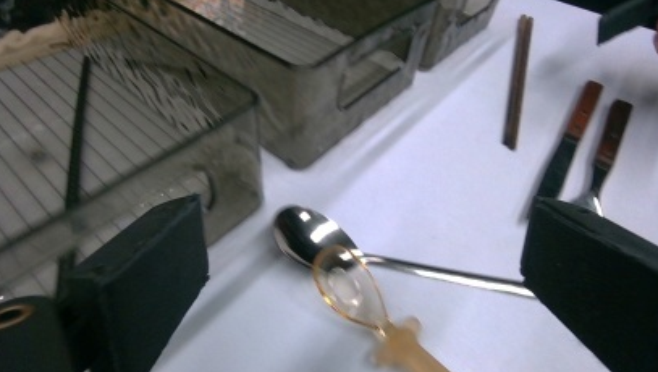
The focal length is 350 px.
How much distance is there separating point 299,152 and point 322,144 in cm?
2.0

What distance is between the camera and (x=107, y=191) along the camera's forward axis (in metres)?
0.121

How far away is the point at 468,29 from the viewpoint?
34.9 centimetres

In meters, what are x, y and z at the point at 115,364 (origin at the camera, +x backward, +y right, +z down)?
(-0.059, -0.036, 0.030)

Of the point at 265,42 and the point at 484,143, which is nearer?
the point at 484,143

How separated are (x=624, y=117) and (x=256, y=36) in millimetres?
334

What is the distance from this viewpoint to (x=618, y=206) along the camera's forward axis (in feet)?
0.782

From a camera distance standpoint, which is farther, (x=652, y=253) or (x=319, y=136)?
(x=319, y=136)

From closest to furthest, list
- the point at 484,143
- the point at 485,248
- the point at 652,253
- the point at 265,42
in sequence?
1. the point at 652,253
2. the point at 485,248
3. the point at 484,143
4. the point at 265,42

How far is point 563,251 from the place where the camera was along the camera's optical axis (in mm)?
76

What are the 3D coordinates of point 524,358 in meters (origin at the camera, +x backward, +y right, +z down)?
(-0.170, 0.096, 0.085)

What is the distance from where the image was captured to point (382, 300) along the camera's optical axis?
17.8 cm

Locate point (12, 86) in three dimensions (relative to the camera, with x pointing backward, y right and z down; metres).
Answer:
(-0.262, -0.236, -0.074)

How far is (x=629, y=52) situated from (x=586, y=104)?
6.31 inches

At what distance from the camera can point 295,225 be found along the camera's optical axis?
0.603 feet

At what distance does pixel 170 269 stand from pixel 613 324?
88 mm

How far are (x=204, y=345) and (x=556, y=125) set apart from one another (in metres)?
0.308

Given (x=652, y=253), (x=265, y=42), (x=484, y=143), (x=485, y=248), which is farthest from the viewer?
(x=265, y=42)

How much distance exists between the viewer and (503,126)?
11.20 inches

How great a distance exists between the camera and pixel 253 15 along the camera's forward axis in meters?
0.364

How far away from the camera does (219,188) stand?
0.169 m

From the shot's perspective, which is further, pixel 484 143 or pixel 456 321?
pixel 484 143

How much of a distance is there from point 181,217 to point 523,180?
0.240 metres
